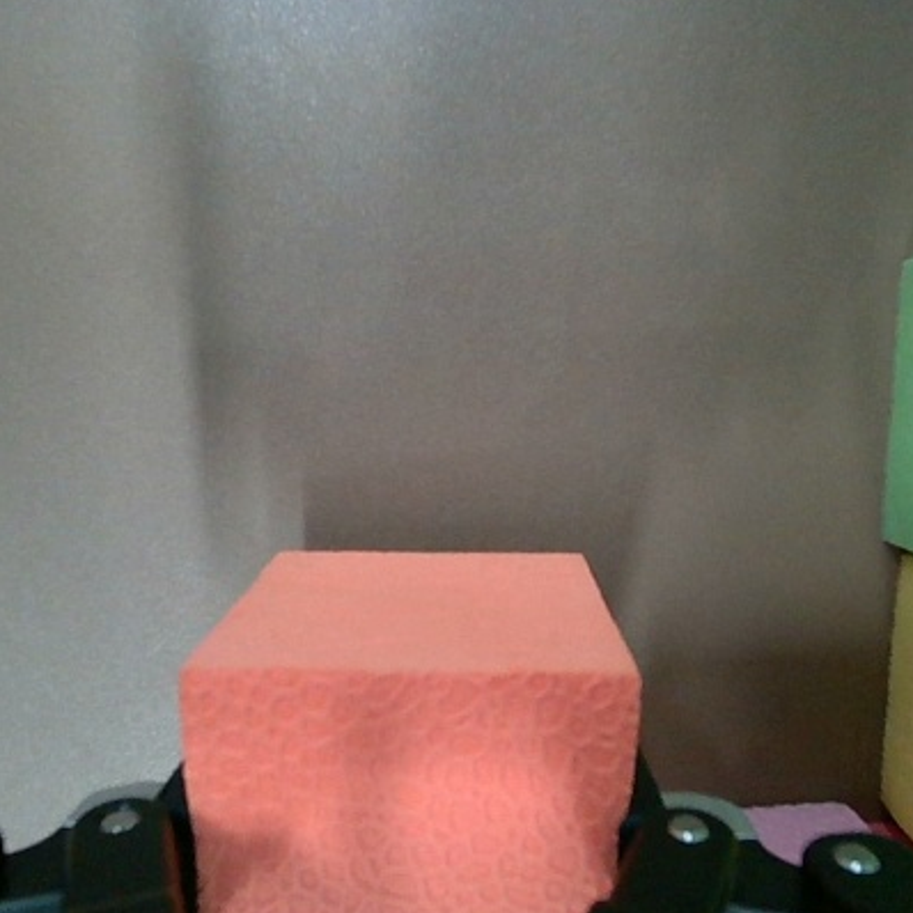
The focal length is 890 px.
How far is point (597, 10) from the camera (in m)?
0.177
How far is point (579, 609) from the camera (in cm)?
14.0
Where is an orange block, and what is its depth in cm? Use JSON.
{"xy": [409, 723], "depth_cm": 11.4}
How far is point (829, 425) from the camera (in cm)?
18.8
